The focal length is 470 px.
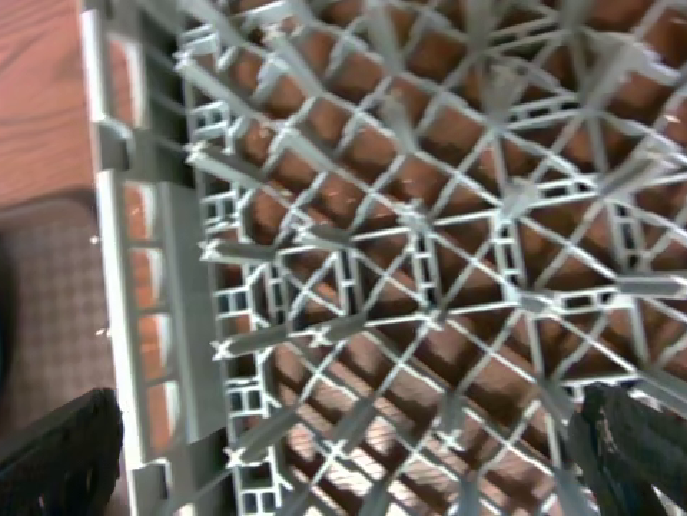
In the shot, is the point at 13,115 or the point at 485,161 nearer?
the point at 485,161

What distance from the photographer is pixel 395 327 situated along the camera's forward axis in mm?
296

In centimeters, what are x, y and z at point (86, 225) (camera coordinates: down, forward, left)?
(-2.6, 36.8, 20.6)

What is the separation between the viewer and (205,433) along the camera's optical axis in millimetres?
289

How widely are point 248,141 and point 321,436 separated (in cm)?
20.8

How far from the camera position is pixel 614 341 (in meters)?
0.26

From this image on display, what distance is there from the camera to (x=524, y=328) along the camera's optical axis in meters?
0.27

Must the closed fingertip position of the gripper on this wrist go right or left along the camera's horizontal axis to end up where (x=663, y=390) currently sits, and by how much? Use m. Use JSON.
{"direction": "right", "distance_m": 0.156}

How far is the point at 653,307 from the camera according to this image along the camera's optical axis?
260 mm

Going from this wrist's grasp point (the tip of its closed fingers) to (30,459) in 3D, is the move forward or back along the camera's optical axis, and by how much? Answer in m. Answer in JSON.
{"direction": "back", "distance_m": 0.025}

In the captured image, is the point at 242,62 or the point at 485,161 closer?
the point at 485,161

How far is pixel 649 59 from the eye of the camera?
260mm

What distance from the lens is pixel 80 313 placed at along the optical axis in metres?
0.37

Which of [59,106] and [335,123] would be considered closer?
[335,123]

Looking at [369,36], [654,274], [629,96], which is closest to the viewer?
[654,274]

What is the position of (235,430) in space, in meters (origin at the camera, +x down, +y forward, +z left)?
(0.117, 0.316, 0.074)

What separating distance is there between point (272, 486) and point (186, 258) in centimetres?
15.9

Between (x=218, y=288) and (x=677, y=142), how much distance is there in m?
0.30

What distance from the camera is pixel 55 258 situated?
376mm

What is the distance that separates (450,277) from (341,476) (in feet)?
0.50

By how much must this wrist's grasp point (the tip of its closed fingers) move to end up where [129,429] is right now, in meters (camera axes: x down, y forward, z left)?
(0.054, 0.143, 0.110)

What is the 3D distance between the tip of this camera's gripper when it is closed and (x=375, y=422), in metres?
0.22

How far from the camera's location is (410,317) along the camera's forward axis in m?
0.29

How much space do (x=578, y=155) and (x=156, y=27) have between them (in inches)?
11.35

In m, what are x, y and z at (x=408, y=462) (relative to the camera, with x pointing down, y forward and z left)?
(0.125, 0.284, -0.040)

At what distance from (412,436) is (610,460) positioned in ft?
0.76

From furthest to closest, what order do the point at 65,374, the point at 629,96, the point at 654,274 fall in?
the point at 65,374, the point at 629,96, the point at 654,274
